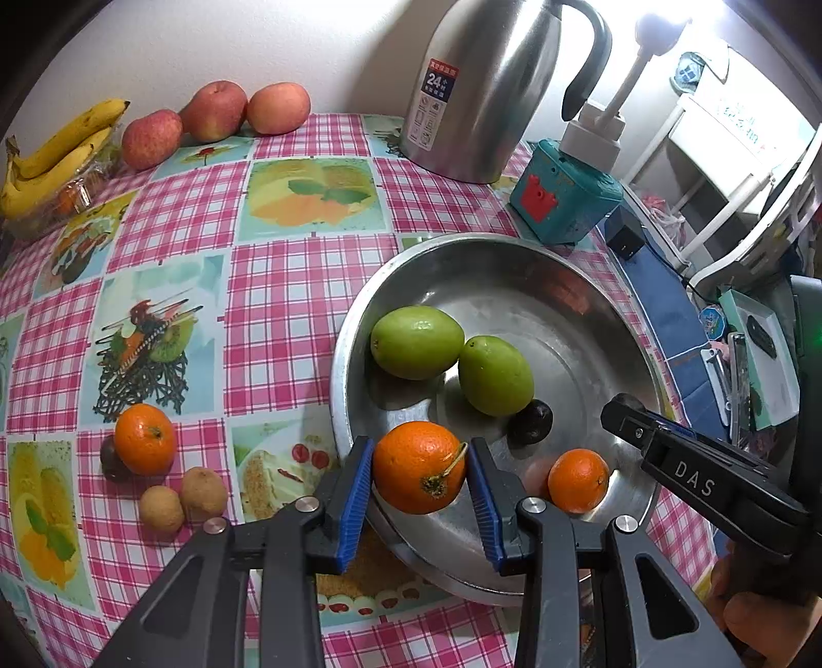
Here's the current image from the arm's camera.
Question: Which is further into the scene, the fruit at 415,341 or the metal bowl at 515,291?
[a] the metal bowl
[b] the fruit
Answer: [a] the metal bowl

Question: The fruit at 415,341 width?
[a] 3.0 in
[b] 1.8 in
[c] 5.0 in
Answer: [b] 1.8 in

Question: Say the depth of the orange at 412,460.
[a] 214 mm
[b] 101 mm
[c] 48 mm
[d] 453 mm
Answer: [b] 101 mm

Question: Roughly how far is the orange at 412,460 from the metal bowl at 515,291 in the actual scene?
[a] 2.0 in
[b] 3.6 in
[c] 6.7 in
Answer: [c] 6.7 in

